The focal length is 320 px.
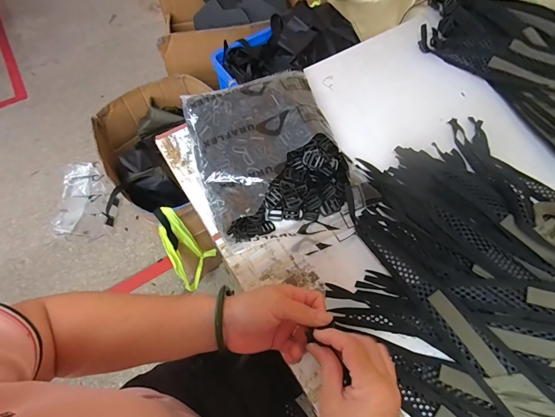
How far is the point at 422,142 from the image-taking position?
2.050ft

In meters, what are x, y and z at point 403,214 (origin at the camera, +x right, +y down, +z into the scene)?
(0.211, 0.009, 0.531)

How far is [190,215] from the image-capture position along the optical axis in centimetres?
89.8

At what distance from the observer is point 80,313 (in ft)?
1.077

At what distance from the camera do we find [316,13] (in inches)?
41.96

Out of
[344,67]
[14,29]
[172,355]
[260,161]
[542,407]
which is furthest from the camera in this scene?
[14,29]

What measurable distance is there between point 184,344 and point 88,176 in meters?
1.308

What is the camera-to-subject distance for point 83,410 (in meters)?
0.233

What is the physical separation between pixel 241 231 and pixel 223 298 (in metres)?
0.185

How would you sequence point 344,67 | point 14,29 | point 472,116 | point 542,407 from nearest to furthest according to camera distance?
point 542,407
point 472,116
point 344,67
point 14,29

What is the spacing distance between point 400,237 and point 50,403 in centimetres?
46.8

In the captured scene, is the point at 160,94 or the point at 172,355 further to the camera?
the point at 160,94

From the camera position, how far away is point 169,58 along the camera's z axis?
1.105m

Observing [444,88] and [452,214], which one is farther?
[444,88]

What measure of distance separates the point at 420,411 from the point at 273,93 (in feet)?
1.818

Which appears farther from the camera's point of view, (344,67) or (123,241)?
(123,241)

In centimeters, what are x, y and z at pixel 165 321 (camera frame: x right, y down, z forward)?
(-12.0, 12.1, 34.0)

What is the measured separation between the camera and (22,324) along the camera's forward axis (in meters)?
0.285

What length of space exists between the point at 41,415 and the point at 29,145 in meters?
1.771

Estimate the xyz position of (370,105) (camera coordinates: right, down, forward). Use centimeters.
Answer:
(20.3, -22.5, 69.2)

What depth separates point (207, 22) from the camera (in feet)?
4.582

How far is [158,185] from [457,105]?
85.0 centimetres

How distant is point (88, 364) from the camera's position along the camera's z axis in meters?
0.326
